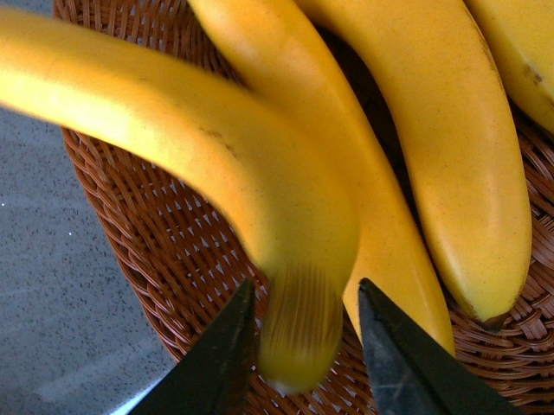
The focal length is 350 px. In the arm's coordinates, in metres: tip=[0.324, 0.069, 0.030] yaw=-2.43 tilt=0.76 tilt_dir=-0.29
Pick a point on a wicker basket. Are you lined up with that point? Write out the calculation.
Wicker basket: at (183, 261)
Going straight down, the gripper lands at: (303, 288)
Error right in the image: about -0.073 m
Error up in the image: about 0.004 m
Image right, in the arm's axes = (cos(yaw), sin(yaw)) = (cos(-2.43), sin(-2.43)) = (-0.757, -0.653)
Image up, in the arm's axes = (-sin(yaw), cos(yaw)) = (0.653, -0.757)
Move = error right * image right + error up * image up = -0.073 * (-0.757, -0.653) + 0.004 * (0.653, -0.757) = (0.058, 0.045) m
New position = tip + move = (0.324, 0.069) + (0.058, 0.045) = (0.382, 0.114) m
Length of the move = sqrt(0.058^2 + 0.045^2) = 0.073 m
Lined up (within 0.02 m)? 0.073 >= 0.02, so no
